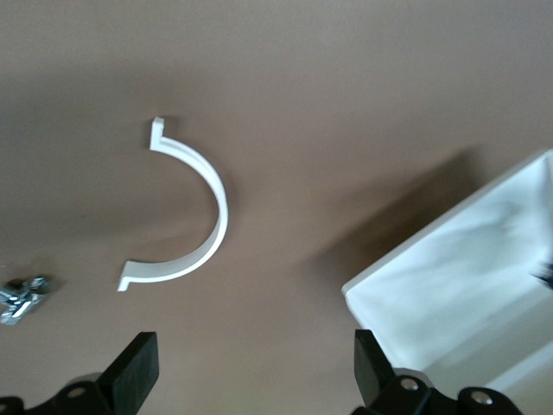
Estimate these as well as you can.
Straight-line range from the fingertips to the white curved strip: 0.253 m.
